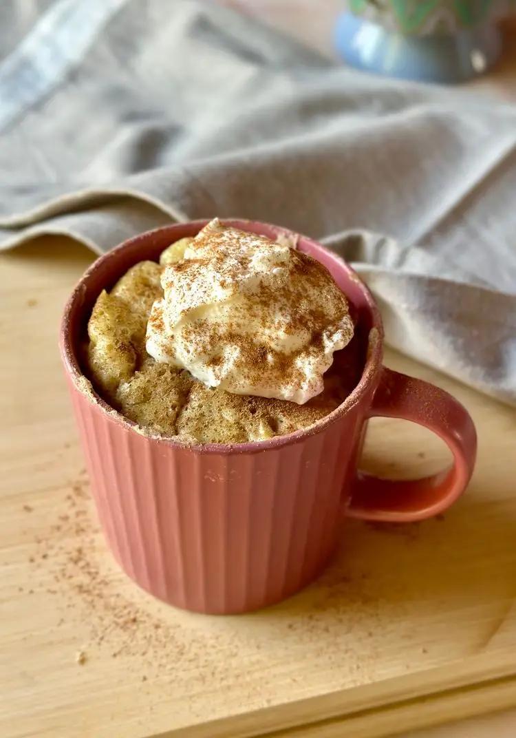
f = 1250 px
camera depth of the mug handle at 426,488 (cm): 38.7
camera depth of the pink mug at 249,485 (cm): 33.7
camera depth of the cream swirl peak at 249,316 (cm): 33.9
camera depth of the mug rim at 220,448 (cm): 32.5
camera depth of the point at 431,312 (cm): 44.6
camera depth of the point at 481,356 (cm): 44.6
